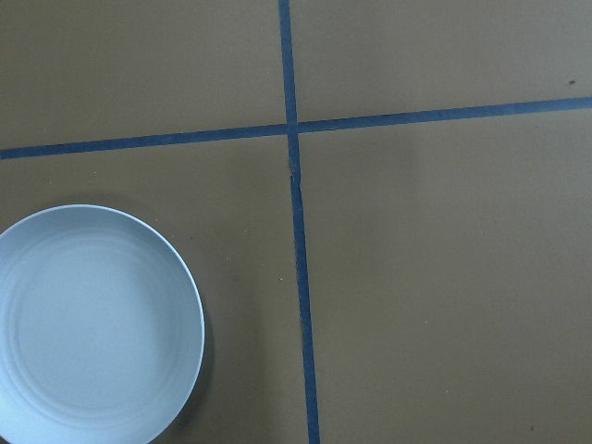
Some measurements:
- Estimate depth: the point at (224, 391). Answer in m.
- 0.402 meters
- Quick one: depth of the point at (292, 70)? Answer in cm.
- 41.4 centimeters
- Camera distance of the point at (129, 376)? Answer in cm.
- 40.3 centimeters
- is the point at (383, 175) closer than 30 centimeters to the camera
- no
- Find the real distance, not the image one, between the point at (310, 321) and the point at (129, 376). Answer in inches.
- 7.0 inches
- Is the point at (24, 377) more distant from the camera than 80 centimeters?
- no
